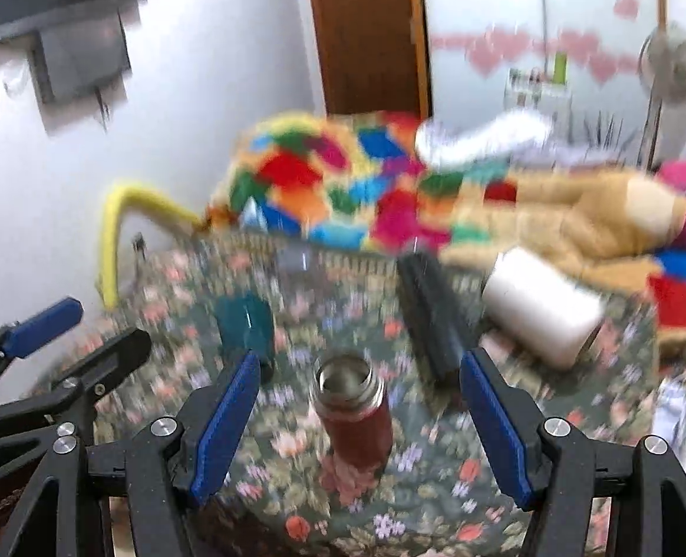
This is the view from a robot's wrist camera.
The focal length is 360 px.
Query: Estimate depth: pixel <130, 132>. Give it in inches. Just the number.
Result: 48
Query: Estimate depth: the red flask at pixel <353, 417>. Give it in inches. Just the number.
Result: 10
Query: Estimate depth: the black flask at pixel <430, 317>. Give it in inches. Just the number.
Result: 14
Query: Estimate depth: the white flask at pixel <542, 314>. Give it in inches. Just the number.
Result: 13
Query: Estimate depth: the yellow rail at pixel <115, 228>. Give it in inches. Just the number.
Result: 46
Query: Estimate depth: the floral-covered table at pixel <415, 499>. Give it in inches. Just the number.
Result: 11
